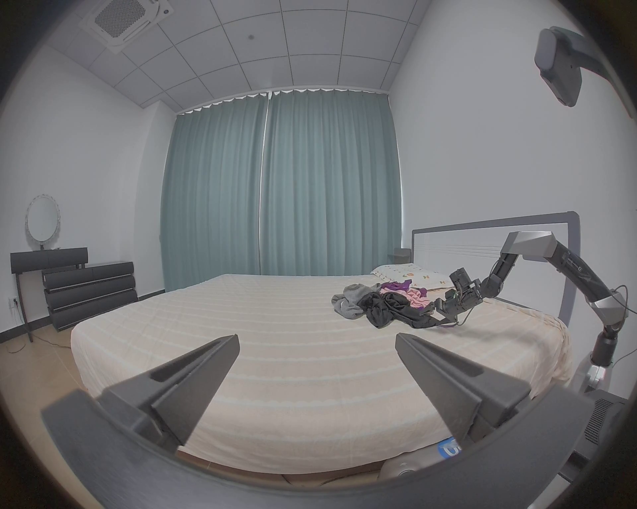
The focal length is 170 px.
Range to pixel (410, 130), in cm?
151.4 cm
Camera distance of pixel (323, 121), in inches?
74.0 in
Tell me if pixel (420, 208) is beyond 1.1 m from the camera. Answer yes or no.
yes
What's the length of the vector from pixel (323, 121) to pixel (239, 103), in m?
1.308 m
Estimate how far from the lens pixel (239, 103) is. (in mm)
1857 mm
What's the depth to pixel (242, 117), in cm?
187.1 cm
